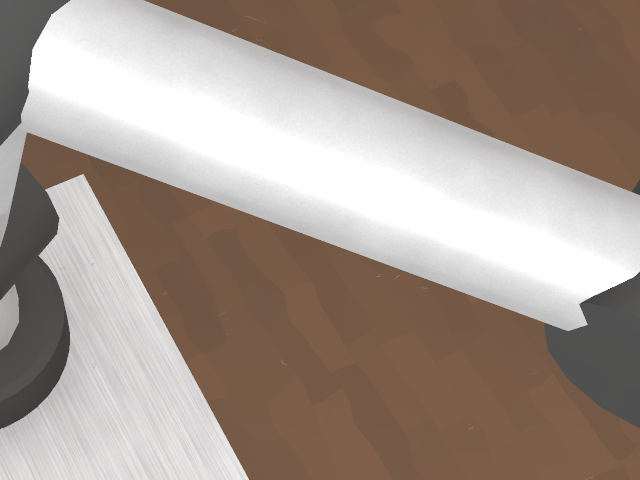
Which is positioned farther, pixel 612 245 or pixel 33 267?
pixel 33 267

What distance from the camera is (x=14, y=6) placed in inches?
24.55

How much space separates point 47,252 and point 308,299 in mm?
881

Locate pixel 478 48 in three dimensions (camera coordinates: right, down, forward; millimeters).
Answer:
(177, -214, 2008)

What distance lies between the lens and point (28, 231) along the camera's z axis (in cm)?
83.9

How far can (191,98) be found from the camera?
25.43 inches

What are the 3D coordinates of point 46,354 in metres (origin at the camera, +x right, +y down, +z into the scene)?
(-0.136, 0.057, 0.895)

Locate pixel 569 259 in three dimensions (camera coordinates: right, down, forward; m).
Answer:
(0.095, 0.007, 0.684)

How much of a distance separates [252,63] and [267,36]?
1.37 meters

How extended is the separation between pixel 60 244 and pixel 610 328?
374mm

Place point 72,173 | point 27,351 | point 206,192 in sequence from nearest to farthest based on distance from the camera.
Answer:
point 206,192 → point 27,351 → point 72,173

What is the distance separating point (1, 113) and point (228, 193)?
90 mm

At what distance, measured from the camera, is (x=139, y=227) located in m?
1.88

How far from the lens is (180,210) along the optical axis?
6.202 feet

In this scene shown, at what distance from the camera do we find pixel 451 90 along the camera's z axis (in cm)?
197.7

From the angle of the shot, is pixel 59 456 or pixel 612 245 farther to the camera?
pixel 59 456

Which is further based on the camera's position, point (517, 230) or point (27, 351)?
point (27, 351)

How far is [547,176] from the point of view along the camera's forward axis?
689 mm

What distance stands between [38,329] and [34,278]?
30 millimetres

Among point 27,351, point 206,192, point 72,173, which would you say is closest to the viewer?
point 206,192

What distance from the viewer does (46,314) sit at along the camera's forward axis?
90.5 cm

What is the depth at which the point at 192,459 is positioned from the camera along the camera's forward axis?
902 millimetres

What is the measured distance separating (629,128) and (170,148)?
4.462ft
